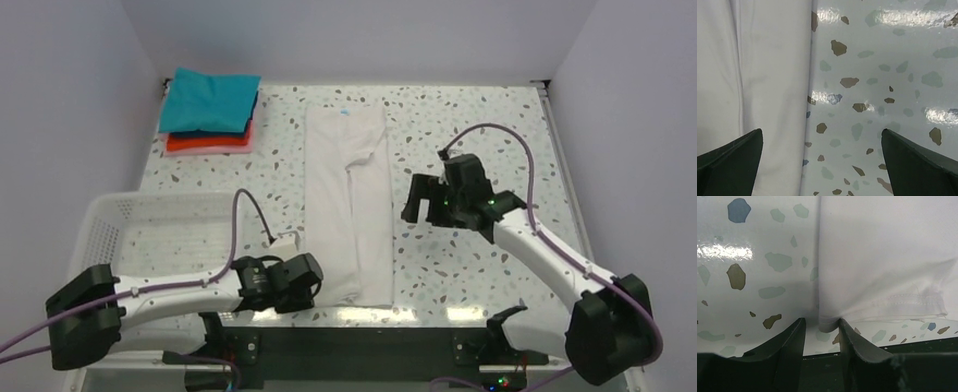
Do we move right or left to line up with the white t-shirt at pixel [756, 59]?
left
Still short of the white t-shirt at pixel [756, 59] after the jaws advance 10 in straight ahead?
No
